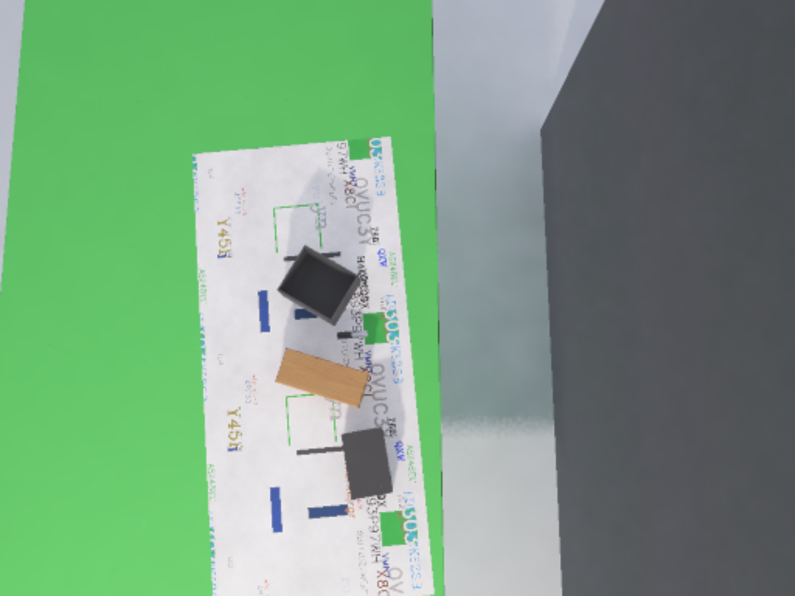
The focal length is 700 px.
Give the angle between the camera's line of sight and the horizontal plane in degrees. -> approximately 81°
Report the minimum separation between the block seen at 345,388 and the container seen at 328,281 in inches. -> approximately 2.1 inches
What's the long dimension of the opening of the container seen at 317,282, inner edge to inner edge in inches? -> approximately 3.4 inches
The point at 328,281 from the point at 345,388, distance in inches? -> approximately 6.6 inches
